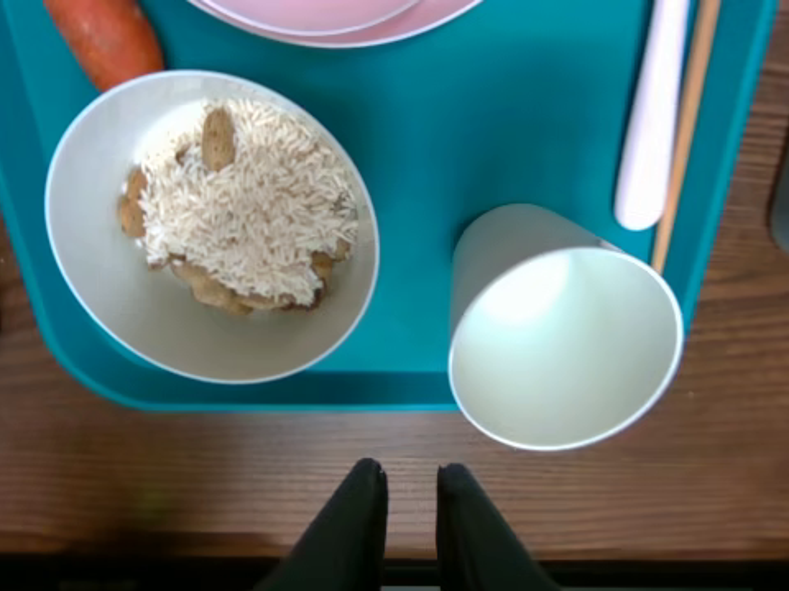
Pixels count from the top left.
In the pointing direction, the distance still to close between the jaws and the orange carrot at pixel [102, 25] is 5.2 inches.
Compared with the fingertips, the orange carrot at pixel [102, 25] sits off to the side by 4.1 inches to the left.
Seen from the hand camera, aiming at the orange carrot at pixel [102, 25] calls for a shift up.
